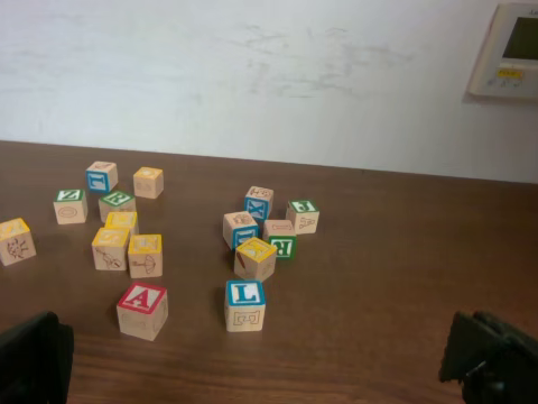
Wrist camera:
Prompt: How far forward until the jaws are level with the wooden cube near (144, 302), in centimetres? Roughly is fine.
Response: 15 cm

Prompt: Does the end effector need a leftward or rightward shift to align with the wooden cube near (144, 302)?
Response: left

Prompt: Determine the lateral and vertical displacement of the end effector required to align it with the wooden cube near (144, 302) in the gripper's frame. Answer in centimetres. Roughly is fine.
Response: 8 cm to the left, 12 cm down

